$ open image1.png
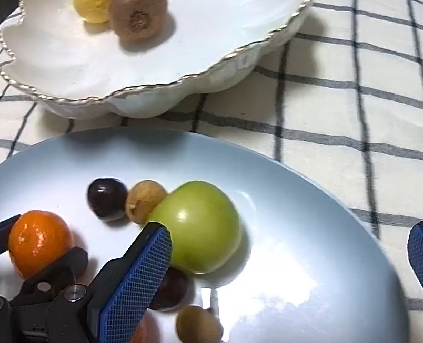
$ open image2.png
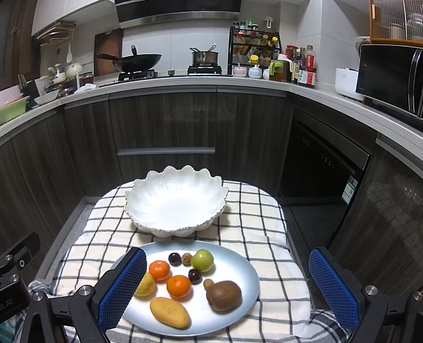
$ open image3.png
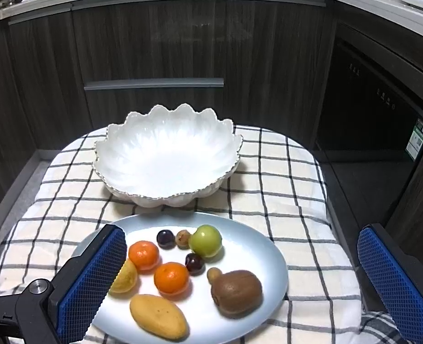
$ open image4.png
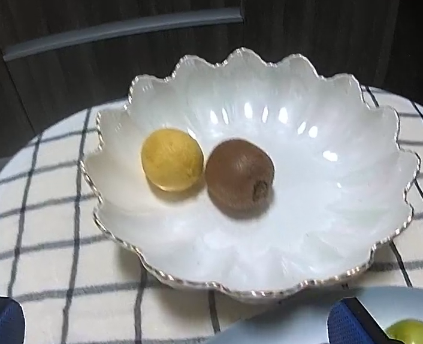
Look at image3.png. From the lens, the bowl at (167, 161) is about 592 mm away.
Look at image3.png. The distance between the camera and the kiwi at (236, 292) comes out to 316 mm.
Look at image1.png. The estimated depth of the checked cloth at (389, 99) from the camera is 219 mm.
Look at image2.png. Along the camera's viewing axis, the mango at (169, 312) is 265 mm out.
